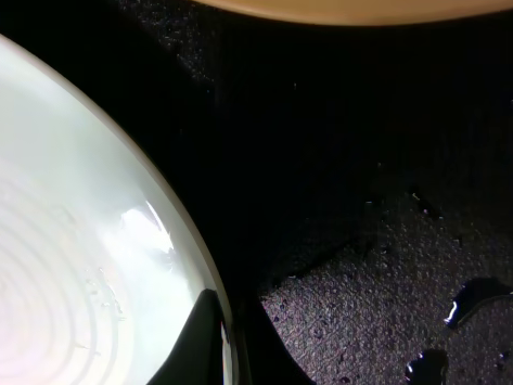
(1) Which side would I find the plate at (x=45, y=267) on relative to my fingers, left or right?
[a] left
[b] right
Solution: [a] left
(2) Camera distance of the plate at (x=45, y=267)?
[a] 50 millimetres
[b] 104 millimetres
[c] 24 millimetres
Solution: [b] 104 millimetres
